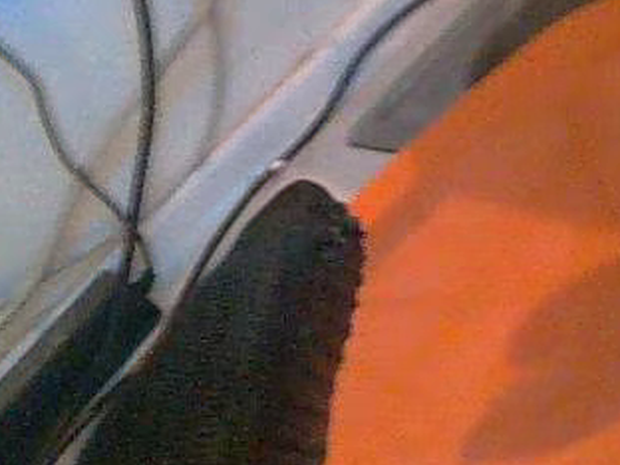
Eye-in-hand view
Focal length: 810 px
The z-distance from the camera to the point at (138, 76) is 49.6 cm.
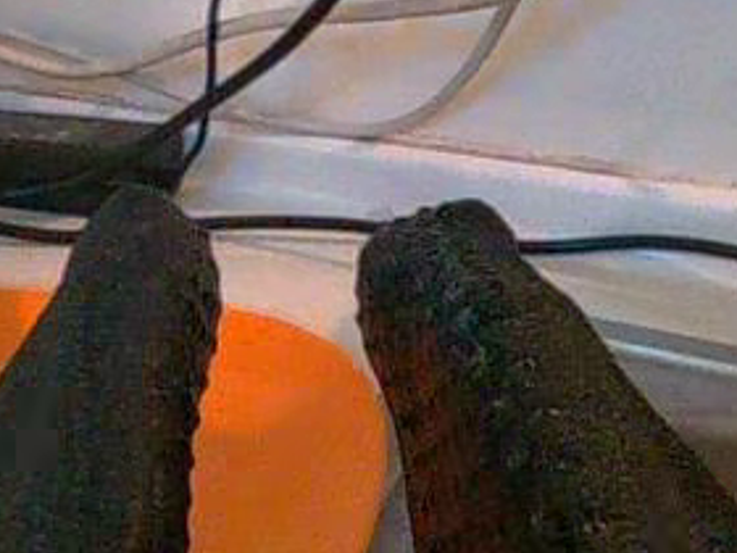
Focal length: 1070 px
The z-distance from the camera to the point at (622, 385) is 7.8 cm.
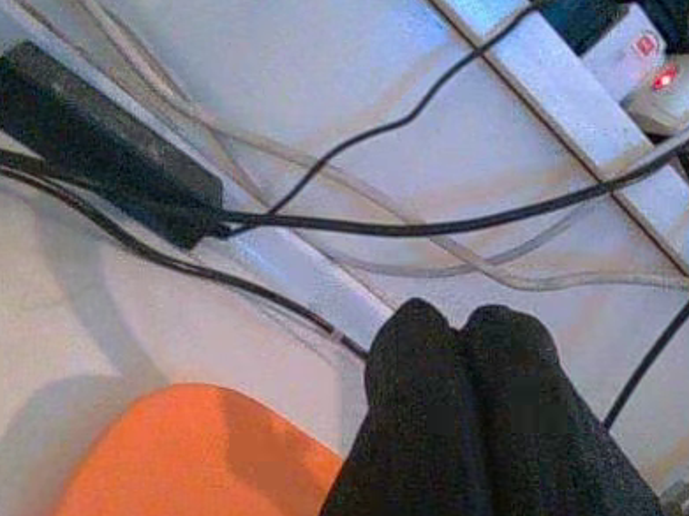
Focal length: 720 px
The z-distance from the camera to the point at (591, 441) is 6.7 cm.
